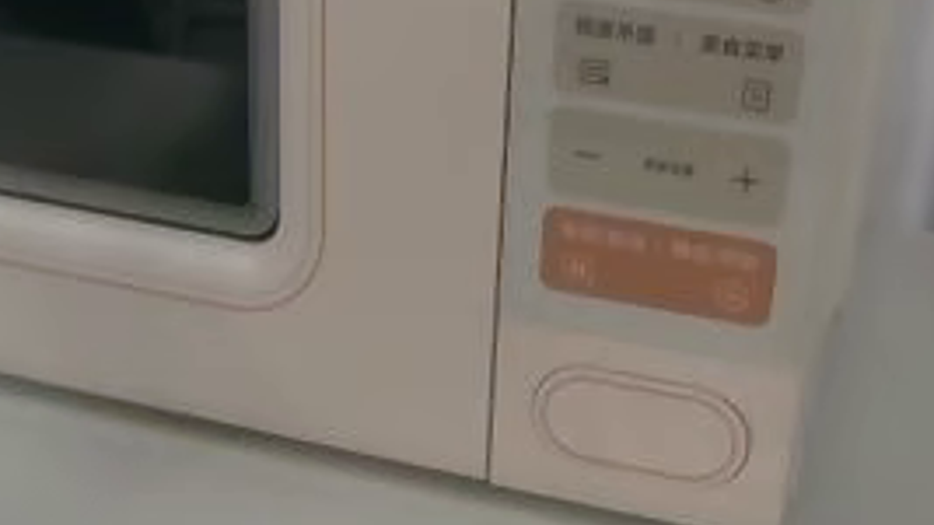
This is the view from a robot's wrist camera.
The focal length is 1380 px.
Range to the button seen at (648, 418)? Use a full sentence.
Seen from the camera, the button seen at (648, 418) lies at a depth of 35.8 centimeters.
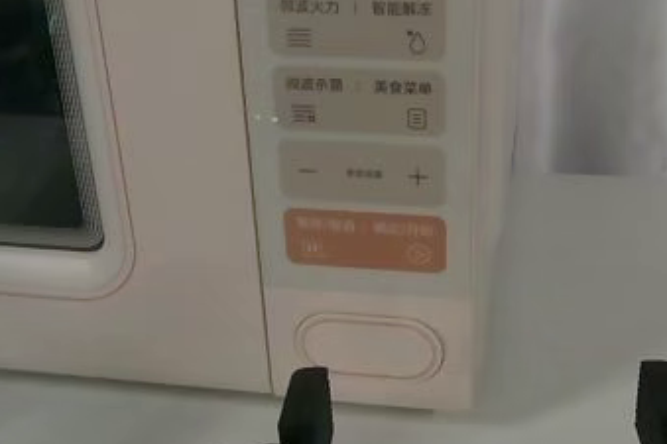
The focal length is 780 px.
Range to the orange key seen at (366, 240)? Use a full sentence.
Seen from the camera, the orange key seen at (366, 240) lies at a depth of 27.9 centimeters.
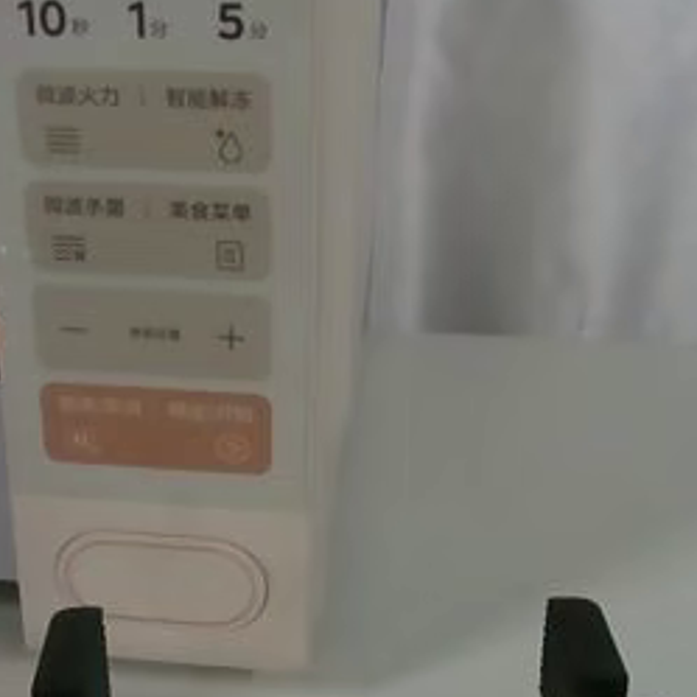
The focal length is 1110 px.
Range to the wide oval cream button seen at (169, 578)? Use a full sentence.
Seen from the camera, the wide oval cream button seen at (169, 578) lies at a depth of 29.6 centimeters.
